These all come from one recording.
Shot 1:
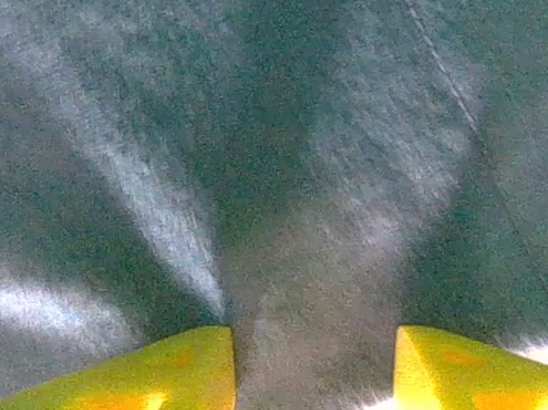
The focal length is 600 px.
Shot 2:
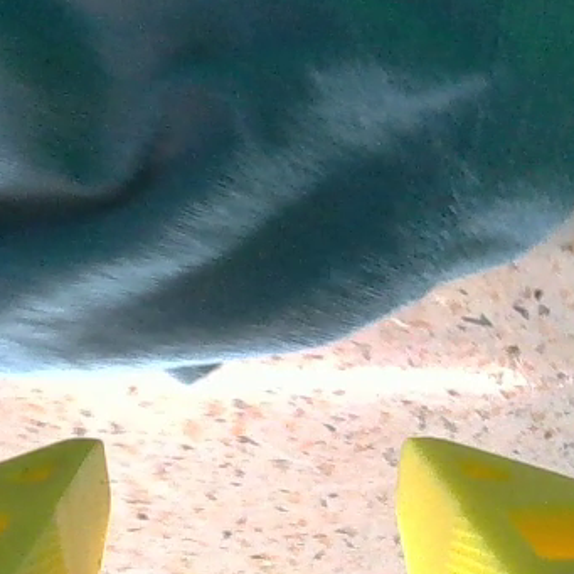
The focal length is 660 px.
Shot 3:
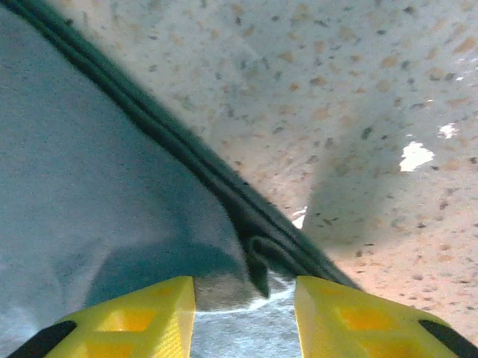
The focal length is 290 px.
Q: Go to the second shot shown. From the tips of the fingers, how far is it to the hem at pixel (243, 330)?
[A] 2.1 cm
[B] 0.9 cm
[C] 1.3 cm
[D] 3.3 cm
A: D
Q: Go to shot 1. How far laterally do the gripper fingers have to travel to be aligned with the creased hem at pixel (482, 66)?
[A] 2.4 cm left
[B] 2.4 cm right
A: B
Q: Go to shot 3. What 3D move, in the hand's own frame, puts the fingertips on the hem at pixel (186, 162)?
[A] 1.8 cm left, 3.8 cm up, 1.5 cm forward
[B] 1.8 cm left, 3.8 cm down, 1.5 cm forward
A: A
